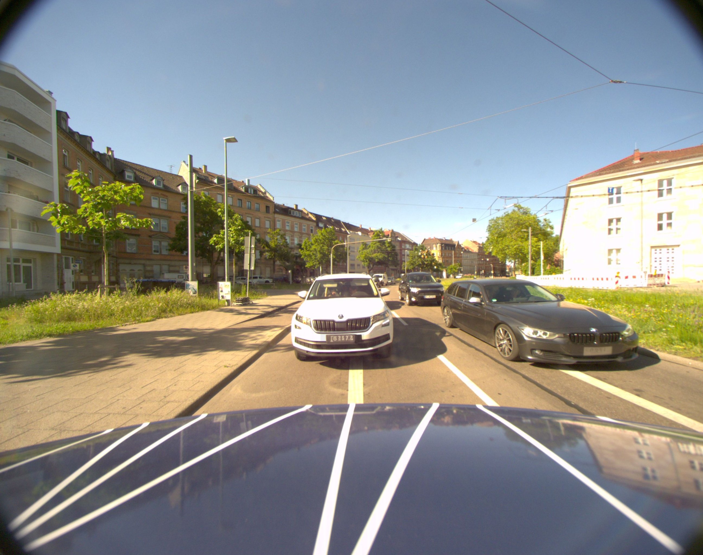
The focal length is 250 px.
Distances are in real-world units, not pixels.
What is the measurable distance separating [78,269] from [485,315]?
35397 mm

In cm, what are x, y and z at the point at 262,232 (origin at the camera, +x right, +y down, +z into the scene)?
(-1969, -1048, 5382)

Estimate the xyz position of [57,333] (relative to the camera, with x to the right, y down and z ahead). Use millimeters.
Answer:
(-7801, 1399, 6510)

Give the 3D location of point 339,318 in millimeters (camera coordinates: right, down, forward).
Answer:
(-224, 644, 4167)

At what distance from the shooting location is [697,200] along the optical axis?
24697 mm

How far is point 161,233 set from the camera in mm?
39456

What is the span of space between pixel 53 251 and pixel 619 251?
5887cm

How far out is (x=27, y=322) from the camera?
24.9ft

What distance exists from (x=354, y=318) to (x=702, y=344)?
6791 millimetres

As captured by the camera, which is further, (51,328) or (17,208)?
(17,208)

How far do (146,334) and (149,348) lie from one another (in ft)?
5.65

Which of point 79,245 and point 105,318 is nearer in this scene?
point 105,318

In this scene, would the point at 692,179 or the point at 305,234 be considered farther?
the point at 305,234

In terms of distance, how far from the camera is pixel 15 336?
637cm

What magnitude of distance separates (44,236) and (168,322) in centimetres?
2572

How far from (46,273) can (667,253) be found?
6243cm

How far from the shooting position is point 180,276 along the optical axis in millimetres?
38360

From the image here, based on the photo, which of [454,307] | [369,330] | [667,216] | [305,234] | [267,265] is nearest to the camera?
[369,330]

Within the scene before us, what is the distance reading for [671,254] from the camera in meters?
26.0

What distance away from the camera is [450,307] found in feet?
22.1

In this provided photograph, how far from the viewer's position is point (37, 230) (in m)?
22.8

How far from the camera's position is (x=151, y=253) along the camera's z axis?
1523 inches

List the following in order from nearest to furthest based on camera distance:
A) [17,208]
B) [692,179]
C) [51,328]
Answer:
[51,328]
[17,208]
[692,179]
